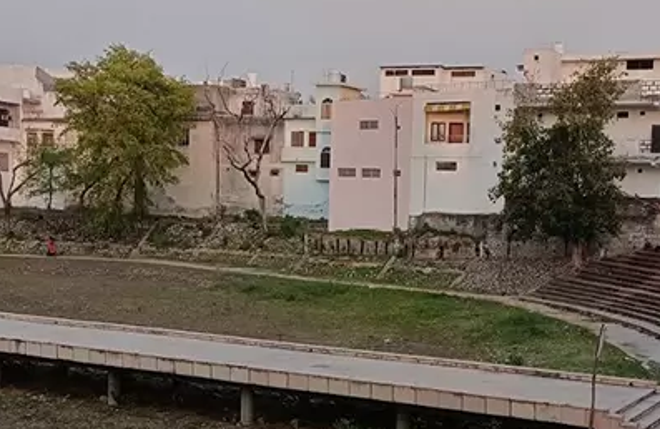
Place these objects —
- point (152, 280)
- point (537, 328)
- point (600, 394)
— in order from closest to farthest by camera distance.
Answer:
point (600, 394)
point (537, 328)
point (152, 280)

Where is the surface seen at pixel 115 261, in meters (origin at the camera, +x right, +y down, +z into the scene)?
(-8.66, 1.96, 45.29)

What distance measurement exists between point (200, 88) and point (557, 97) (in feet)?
81.3

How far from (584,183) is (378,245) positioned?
10.8 meters

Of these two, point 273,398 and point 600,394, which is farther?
point 273,398

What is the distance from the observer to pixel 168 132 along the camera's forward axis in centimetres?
5061

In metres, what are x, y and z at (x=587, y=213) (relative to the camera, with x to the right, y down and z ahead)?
(8.25, -0.04, 34.90)

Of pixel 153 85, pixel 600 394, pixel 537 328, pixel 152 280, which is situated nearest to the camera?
pixel 600 394

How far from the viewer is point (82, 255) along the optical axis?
158 feet

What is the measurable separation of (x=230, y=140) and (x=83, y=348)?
110 feet

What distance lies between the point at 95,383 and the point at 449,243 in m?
21.8

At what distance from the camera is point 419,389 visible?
16.5m

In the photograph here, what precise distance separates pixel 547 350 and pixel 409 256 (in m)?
18.3

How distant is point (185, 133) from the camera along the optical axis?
176 feet

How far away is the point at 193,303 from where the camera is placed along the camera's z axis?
33251mm

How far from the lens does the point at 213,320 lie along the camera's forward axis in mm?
29477

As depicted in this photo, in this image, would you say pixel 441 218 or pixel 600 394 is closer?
pixel 600 394

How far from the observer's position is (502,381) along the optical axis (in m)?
17.4

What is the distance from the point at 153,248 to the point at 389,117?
12.0 metres

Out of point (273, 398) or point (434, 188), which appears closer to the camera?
point (273, 398)

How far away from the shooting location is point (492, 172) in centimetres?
4271

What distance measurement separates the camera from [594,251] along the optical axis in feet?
123

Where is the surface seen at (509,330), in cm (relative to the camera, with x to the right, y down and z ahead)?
(446, 286, 2697)
